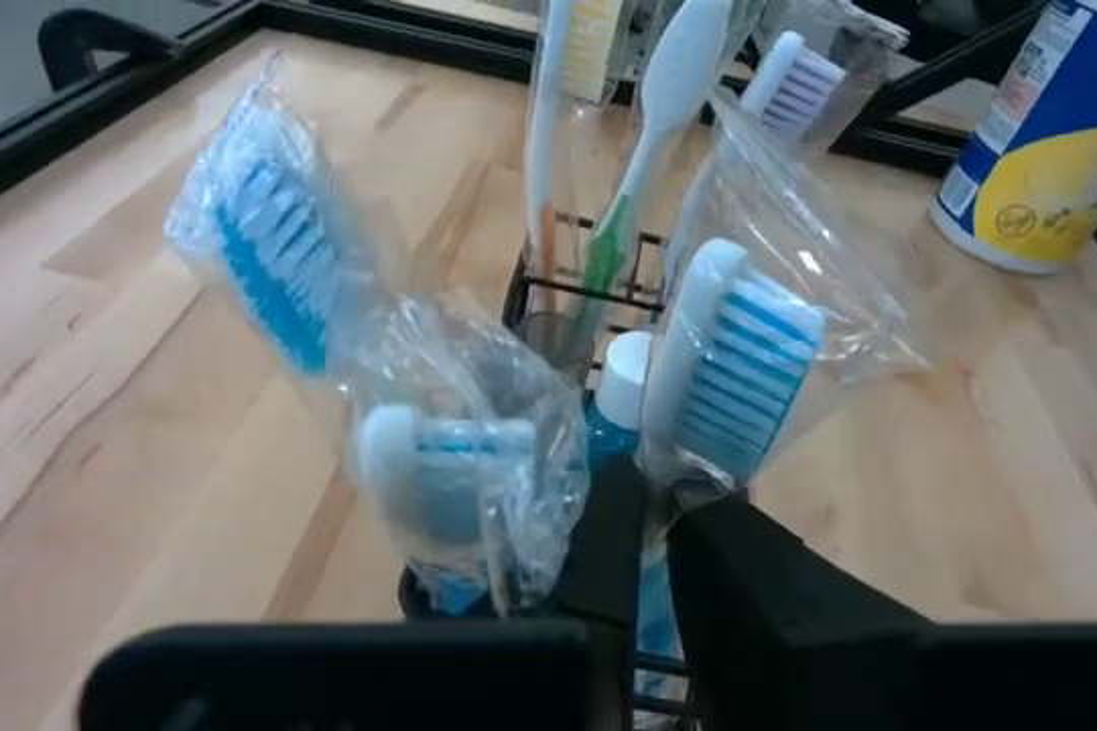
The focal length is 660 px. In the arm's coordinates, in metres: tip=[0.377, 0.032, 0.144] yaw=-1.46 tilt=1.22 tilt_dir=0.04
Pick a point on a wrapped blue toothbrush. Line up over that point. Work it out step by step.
Wrapped blue toothbrush: at (738, 356)
Spot straight below the gripper: (651, 487)
Gap right in the image ≈ 0.005 m
Gap up in the image ≈ 0.001 m
Image right, in the arm's axes = (cos(yaw), sin(yaw)) = (cos(-1.46), sin(-1.46)) = (0.111, -0.994)
Image up, in the arm's axes = (-sin(yaw), cos(yaw)) = (0.994, 0.111)
Move = gap right × image right + gap up × image up = 0.005 × (0.111, -0.994) + 0.001 × (0.994, 0.111) = (0.002, -0.005) m
Goal = tip + move = (0.377, 0.032) + (0.002, -0.005) = (0.379, 0.027) m
Distance to move = √(0.002² + (-0.005)²) = 0.005 m
Lined up already (within 0.02 m)? 0.005 < 0.02, so yes
